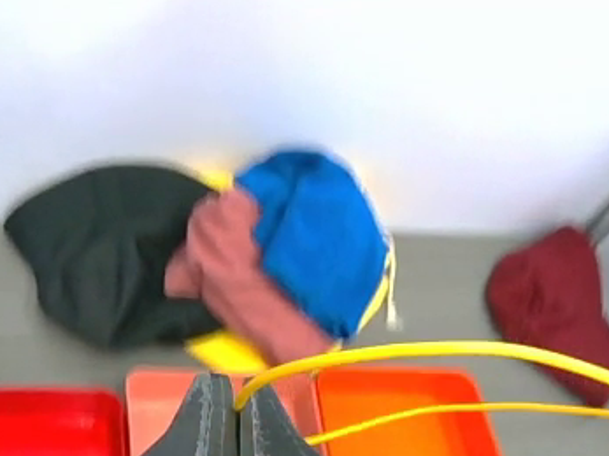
Q1. Point (171, 67) — depth? Roughly is fine.
A1. ~0.66 m

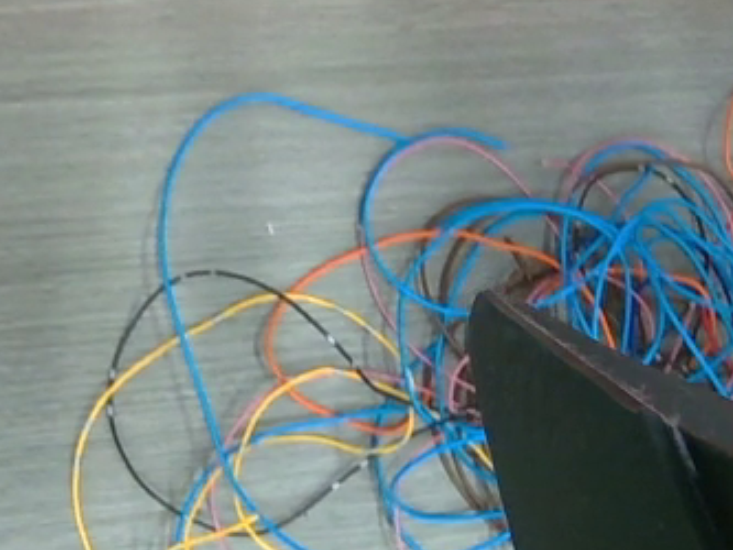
Q2. Point (20, 375) — depth? Roughly is fine.
A2. ~0.29 m

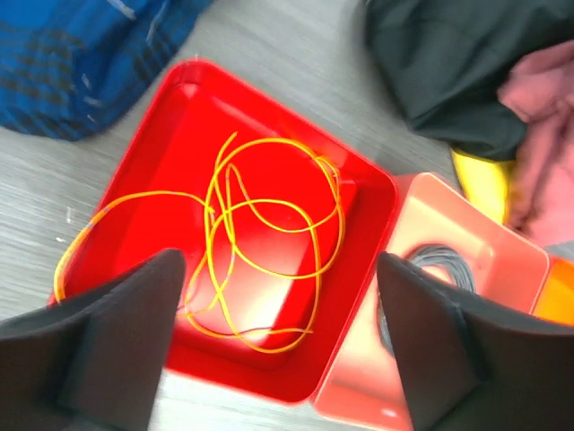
Q3. Point (315, 284) — depth? Roughly is fine.
A3. ~0.31 m

